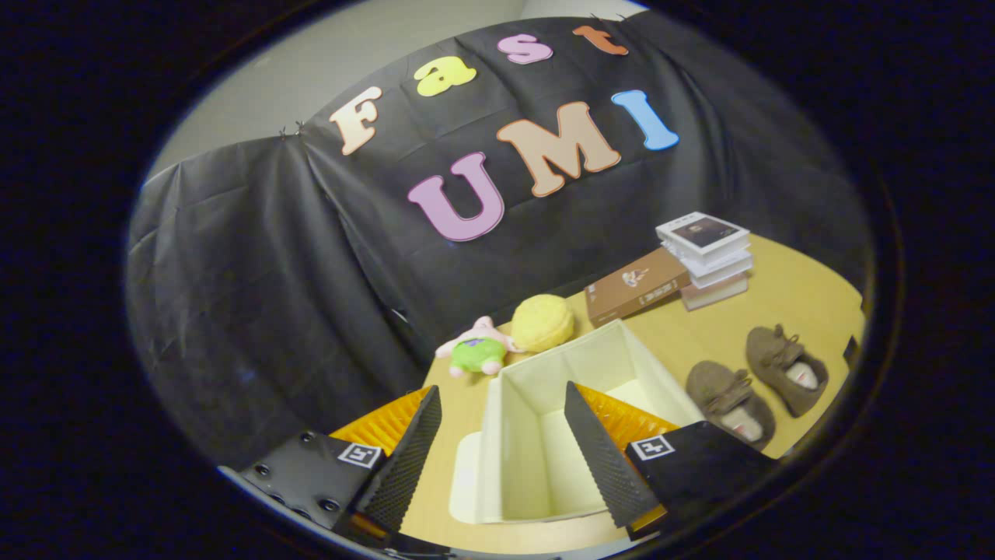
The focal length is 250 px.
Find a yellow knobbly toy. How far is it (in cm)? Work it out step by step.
Location: (544, 316)
Opposite edges: (511, 336), (570, 309)
Span in the image = sqrt((570 - 511)**2 + (336 - 309)**2) = 65 px
True span ~ 15.8 cm
Depth = focal length * true span / span in the image = 250 * 15.8 / 65 = 60.8 cm
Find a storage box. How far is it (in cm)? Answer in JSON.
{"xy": [519, 465], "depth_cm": 24.2}
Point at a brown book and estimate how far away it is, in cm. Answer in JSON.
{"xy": [647, 281], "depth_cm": 52.7}
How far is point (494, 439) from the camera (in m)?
0.254
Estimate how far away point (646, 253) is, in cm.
84.2
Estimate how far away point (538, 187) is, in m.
0.783
